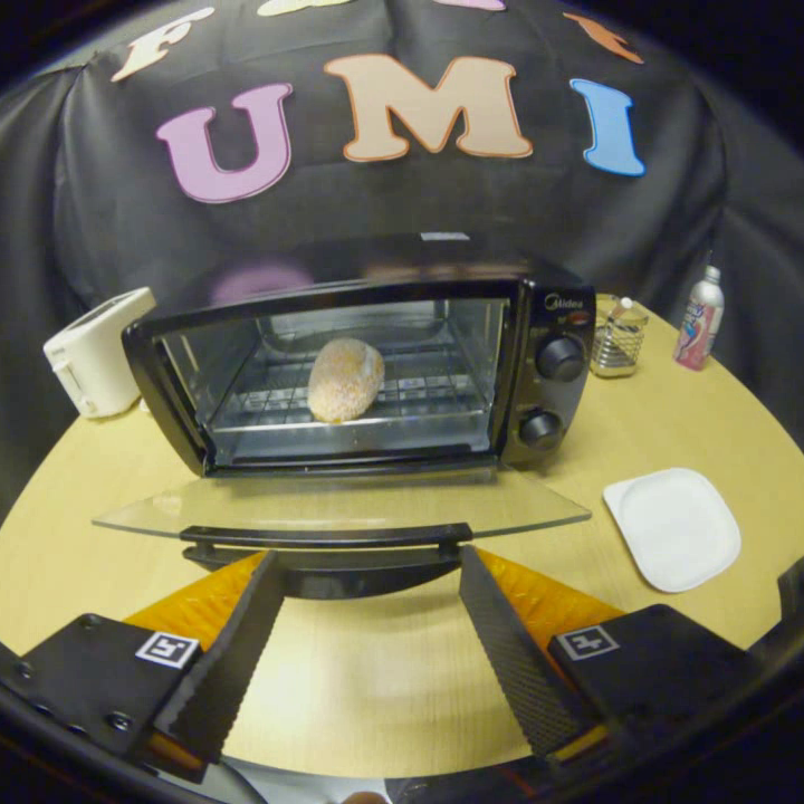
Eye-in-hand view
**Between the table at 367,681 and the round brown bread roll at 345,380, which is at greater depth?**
round brown bread roll

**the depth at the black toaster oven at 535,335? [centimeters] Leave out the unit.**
22.8

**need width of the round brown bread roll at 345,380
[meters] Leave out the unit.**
0.060

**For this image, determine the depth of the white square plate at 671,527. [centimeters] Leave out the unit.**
24.0

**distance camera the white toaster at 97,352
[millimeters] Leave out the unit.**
413

